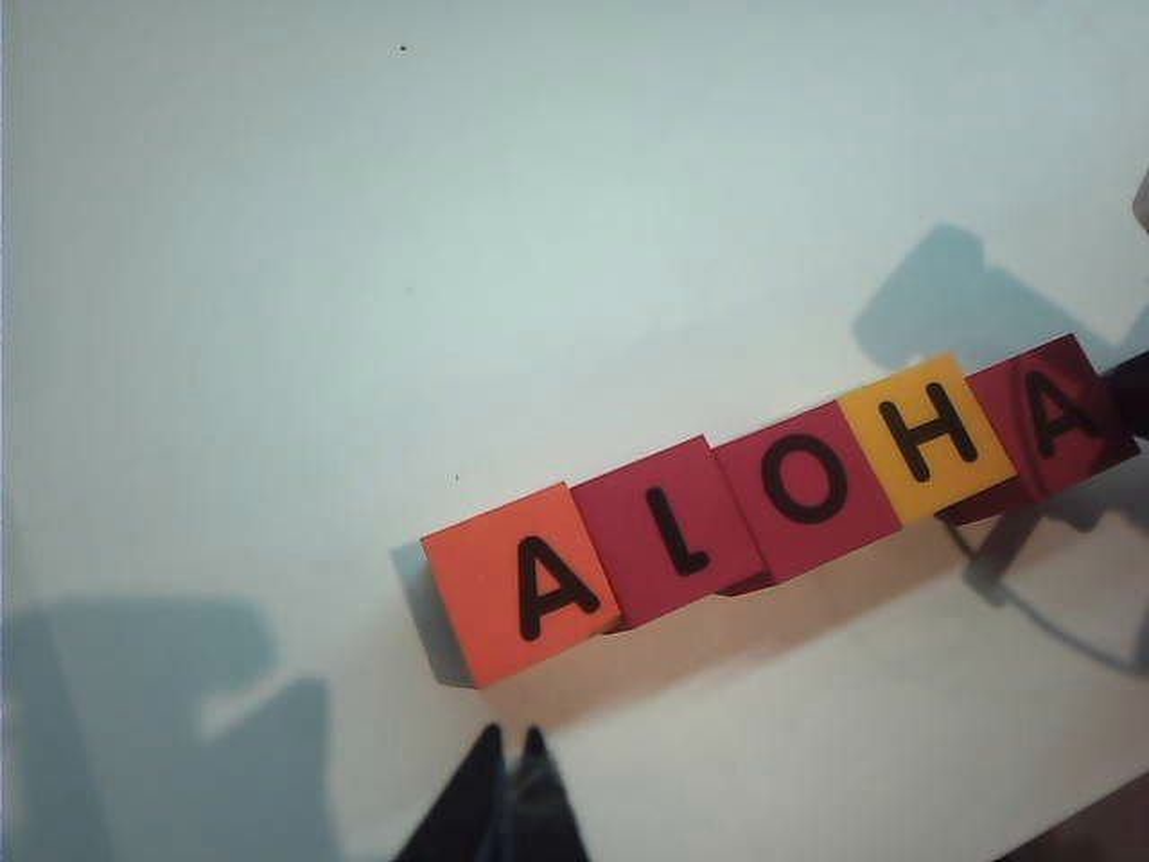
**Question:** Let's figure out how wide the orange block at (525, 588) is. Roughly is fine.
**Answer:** approximately 5 centimetres

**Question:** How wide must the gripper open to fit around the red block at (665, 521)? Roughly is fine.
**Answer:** approximately 5 centimetres

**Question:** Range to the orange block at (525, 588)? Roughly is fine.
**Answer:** approximately 26 centimetres

